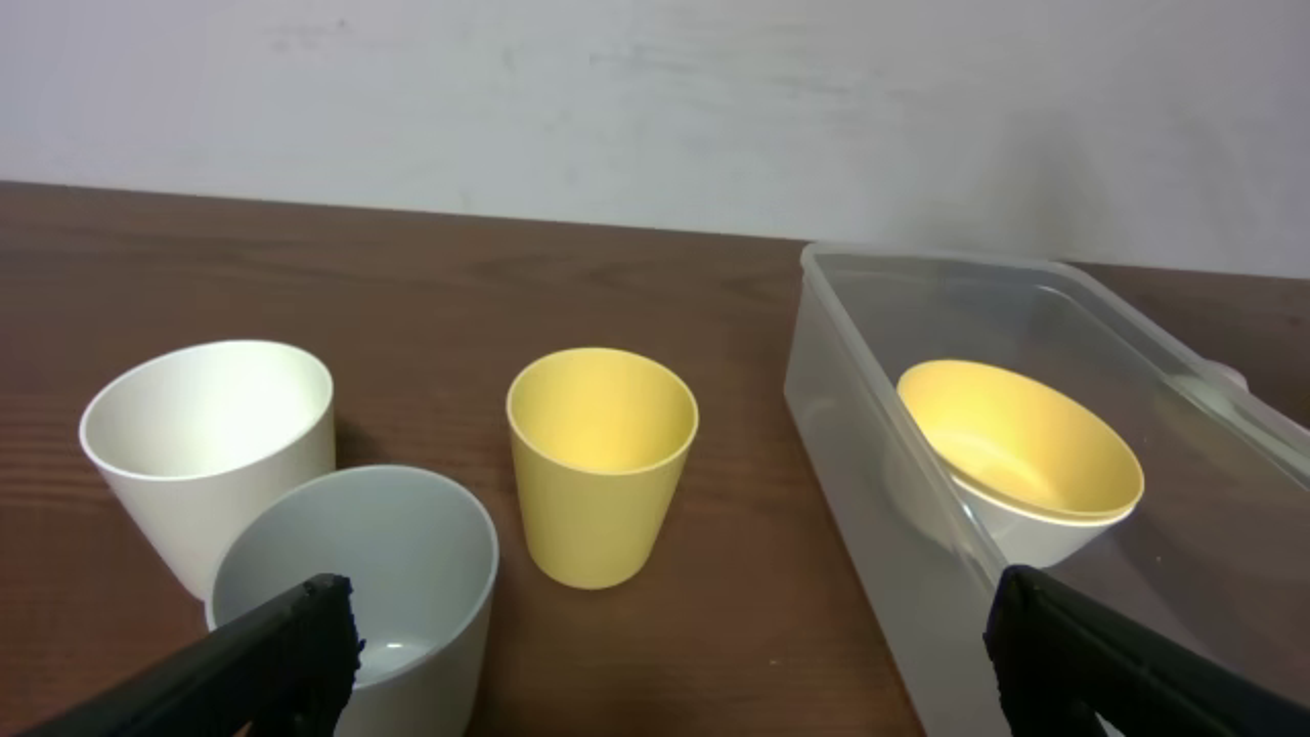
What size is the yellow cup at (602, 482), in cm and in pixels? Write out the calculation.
Actual size ≈ 10.2 cm
Opposite edges: (602, 349), (602, 586)
Size in pixels = 586 − 349 = 237 px
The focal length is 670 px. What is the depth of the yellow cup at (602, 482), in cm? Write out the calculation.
Distance from the camera = focal length × actual size / size in pixels = 670 × 10.2 / 237 = 28.8 cm
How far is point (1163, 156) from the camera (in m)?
0.614
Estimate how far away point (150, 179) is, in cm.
54.2
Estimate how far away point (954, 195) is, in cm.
61.8
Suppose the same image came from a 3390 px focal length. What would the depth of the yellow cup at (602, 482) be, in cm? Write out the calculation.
Distance from the camera = focal length × actual size / size in pixels = 3390 × 10.2 / 237 = 145.9 cm
